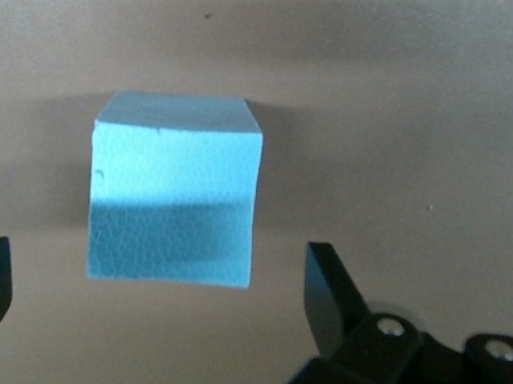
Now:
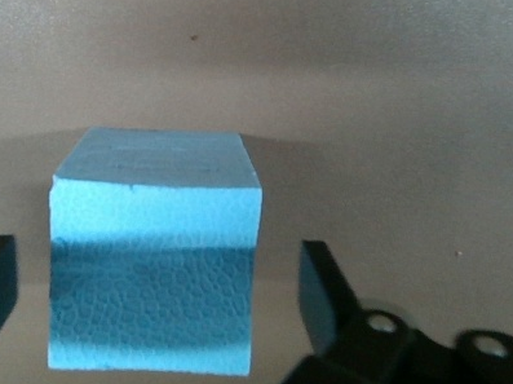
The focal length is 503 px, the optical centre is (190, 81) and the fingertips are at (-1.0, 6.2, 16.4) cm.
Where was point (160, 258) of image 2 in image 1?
[180, 188]
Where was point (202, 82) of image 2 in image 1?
[213, 54]
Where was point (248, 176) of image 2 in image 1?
[252, 126]
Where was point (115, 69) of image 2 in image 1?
[140, 42]
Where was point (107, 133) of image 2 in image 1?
[133, 95]
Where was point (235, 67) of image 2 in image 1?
[242, 43]
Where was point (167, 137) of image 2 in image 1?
[183, 99]
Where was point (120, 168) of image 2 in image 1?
[147, 118]
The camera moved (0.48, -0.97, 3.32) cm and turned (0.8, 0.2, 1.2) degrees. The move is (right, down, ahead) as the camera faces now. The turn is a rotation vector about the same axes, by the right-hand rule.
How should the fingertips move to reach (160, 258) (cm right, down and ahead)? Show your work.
In image 1: (180, 188)
Lens distortion: small
Without the rotation = (180, 188) rotated by (-0.8, -0.2, -1.2) degrees = (181, 196)
Shift in y = 196 - 258 = -62 px
Pixels from centre = 196 - 81 = 115 px
Depth = (focal length × move down - pixels from centre × move ahead) / shift = (503 × (-0.97) - 115 × 3.32) / (-62) = (-487.91 - 381.8) / (-62) = -869.71 / (-62) = 14.0 cm
Right of the camera = (x - centre x) × depth / focal length = (160 - 190) × 14.0 / 503 = -0.8 cm
Down from the camera = (y - centre y) × depth / focal length = (258 - 81) × 14.0 / 503 = 4.9 cm
From the fingertips = (right, down, depth) - fingertips = (-0.8, 4.9, 14.0) - (-1.0, 6.2, 16.4) = (0.2, -1.3, -2.4) cm
Between the fingers? maybe
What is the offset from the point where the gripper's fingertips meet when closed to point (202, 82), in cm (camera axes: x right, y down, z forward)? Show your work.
In image 1: (213, 54)
Lens distortion: small
Without the rotation = (213, 54) rotated by (-0.8, -0.2, -1.2) degrees = (211, 61)
Shift in y = 61 - 82 = -21 px
Pixels from centre = 61 - 81 = -20 px
Depth = (focal length × move down - pixels from centre × move ahead) / shift = (503 × (-0.97) - (-20) × 3.32) / (-21) = (-487.91 - (-66.4)) / (-21) = -421.51 / (-21) = 20.1 cm
Right of the camera = (x - centre x) × depth / focal length = (202 - 190) × 20.1 / 503 = 0.5 cm
Down from the camera = (y - centre y) × depth / focal length = (82 - 81) × 20.1 / 503 = 0.0 cm
From the fingertips = (right, down, depth) - fingertips = (0.5, 0.0, 20.1) - (-1.0, 6.2, 16.4) = (1.5, -6.2, 3.7) cm
Between the fingers? no
